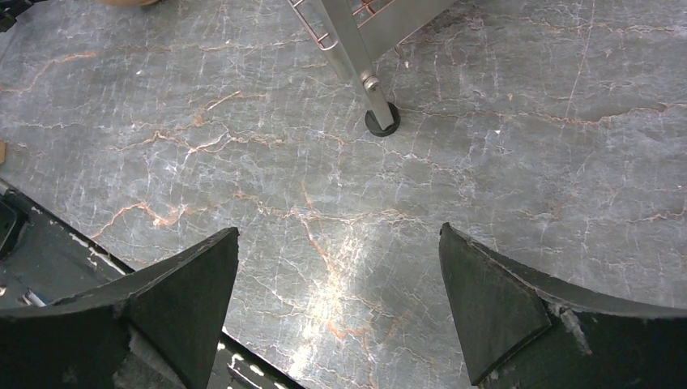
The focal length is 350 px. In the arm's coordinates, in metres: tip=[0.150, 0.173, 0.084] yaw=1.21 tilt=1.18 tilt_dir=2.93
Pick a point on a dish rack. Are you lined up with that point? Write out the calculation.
Dish rack: pixel (377, 24)
Where the gripper would land if lowered vertically: (381, 253)
Offset right in the image ≈ 0.019 m
Offset up in the image ≈ 0.106 m
Image right, in the arm's axes = (cos(yaw), sin(yaw)) = (cos(1.21), sin(1.21)) = (0.353, 0.936)
Image up, in the arm's axes = (-sin(yaw), cos(yaw)) = (-0.936, 0.353)
Move = offset right · image right + offset up · image up = 0.019 · (0.353, 0.936) + 0.106 · (-0.936, 0.353) = (-0.093, 0.055) m
Target = tip + move = (0.150, 0.173) + (-0.093, 0.055) = (0.057, 0.228) m
Distance to move = √((-0.093)² + 0.055²) = 0.108 m
Lined up (within 0.02 m)? 0.108 ≥ 0.02, so no
